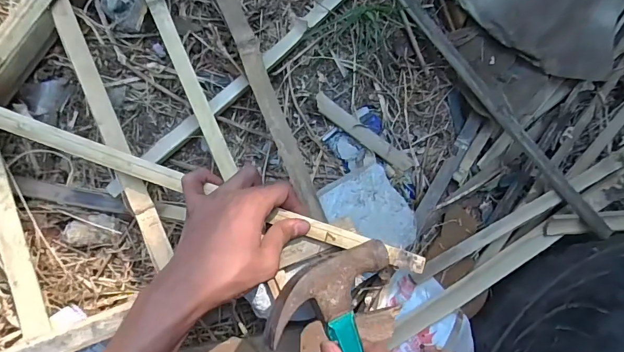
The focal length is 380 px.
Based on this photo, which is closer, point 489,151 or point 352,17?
point 352,17

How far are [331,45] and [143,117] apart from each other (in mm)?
233

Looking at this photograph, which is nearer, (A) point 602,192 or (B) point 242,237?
(B) point 242,237

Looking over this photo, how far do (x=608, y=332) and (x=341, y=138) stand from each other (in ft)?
1.052

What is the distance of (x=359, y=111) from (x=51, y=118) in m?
0.337

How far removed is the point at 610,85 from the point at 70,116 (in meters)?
0.698

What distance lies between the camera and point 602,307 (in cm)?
35.5

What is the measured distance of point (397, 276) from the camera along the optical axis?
1.535ft

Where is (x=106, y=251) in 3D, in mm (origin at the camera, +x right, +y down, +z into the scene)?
(-213, 78, 389)

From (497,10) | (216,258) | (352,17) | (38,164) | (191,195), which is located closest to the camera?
(216,258)

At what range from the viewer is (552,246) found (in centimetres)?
49.9

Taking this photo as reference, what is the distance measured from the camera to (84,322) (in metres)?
0.325

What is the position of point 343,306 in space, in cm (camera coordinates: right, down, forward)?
(2.7, 11.1, 32.1)

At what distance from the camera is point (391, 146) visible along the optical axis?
478 mm

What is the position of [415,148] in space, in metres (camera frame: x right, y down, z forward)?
(0.138, -0.037, 0.499)

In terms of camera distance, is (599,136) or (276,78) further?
(599,136)

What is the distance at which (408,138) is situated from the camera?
49.5cm

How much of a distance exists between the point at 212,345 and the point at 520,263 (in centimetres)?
38.7

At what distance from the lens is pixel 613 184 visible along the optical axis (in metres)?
0.505

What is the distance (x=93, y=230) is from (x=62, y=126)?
11.3 cm

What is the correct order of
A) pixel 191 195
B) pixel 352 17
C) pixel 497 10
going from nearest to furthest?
1. pixel 191 195
2. pixel 352 17
3. pixel 497 10

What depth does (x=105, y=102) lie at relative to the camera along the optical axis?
357 millimetres

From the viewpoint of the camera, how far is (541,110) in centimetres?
54.9
